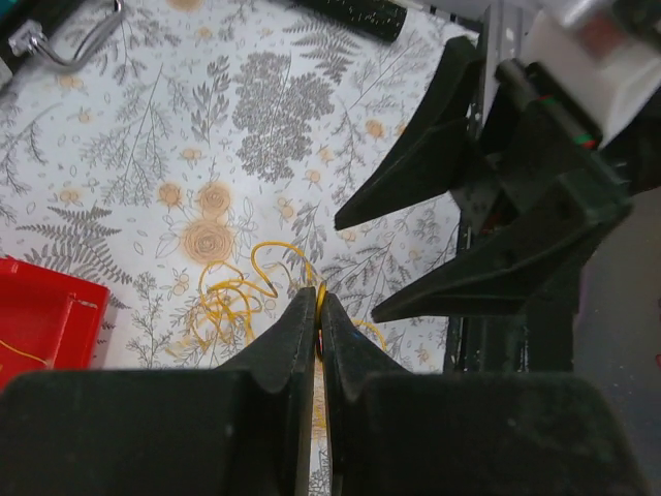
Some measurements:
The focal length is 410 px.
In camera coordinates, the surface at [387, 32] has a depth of 0.459 meters.
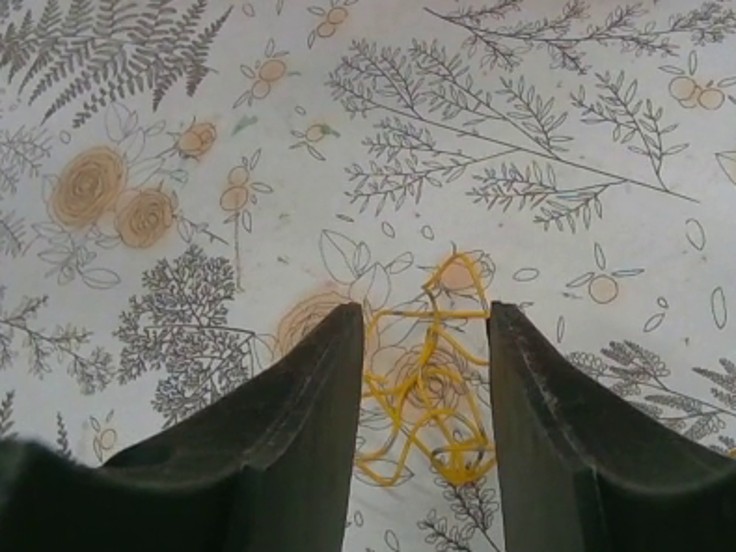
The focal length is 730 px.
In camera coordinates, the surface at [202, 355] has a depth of 0.280 meters.
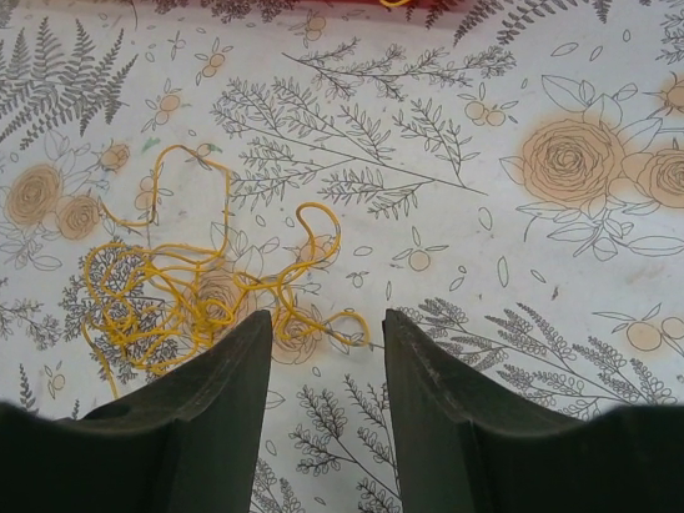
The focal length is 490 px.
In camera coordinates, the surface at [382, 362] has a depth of 0.204 meters.
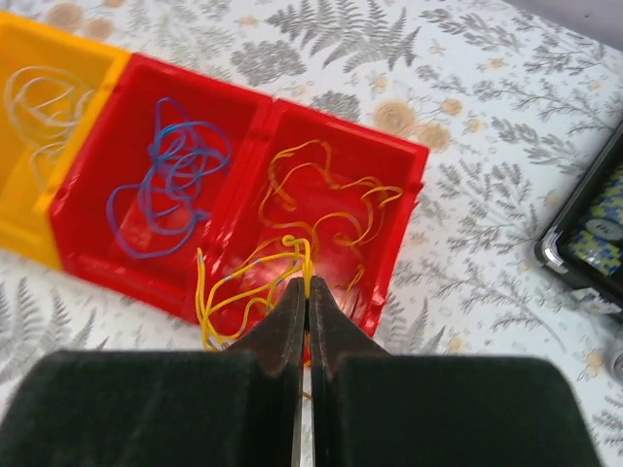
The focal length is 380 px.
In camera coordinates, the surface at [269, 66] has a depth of 0.380 meters.
